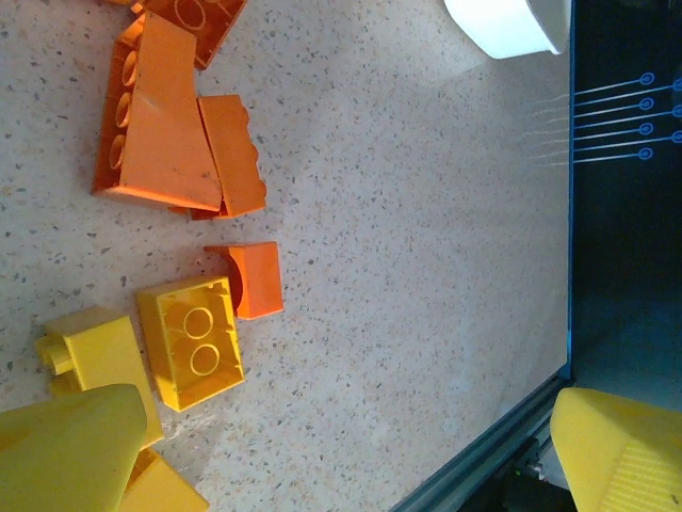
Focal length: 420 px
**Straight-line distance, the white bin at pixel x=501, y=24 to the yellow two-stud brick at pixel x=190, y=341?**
0.34 metres.

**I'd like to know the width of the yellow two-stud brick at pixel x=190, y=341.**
0.04 metres.

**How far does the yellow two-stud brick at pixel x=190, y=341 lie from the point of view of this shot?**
0.17 metres.

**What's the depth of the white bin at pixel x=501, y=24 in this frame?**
0.34 metres.

